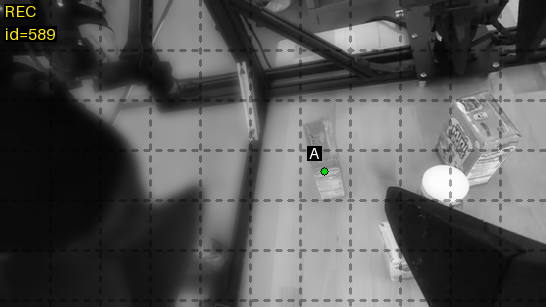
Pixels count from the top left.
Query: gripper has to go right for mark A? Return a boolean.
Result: true
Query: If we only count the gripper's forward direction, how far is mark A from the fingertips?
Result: Around 234 millimeters to go.
